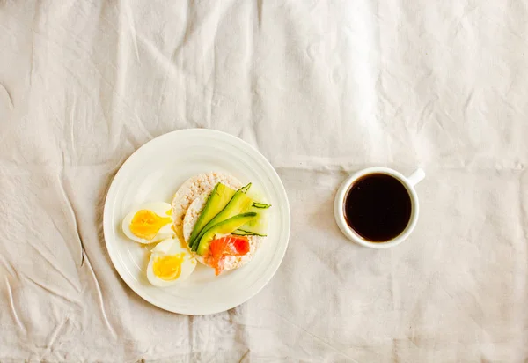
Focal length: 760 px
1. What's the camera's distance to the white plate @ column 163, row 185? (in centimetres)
Roughly 85.9cm.
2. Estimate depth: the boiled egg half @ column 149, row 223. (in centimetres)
Roughly 83.3cm.
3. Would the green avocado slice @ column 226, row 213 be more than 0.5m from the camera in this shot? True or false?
True.
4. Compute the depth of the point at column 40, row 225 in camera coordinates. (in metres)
Roughly 0.865m.
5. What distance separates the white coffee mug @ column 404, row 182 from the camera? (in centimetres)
Roughly 84.7cm.
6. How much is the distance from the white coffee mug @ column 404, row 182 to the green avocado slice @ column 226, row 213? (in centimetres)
Roughly 20.0cm.
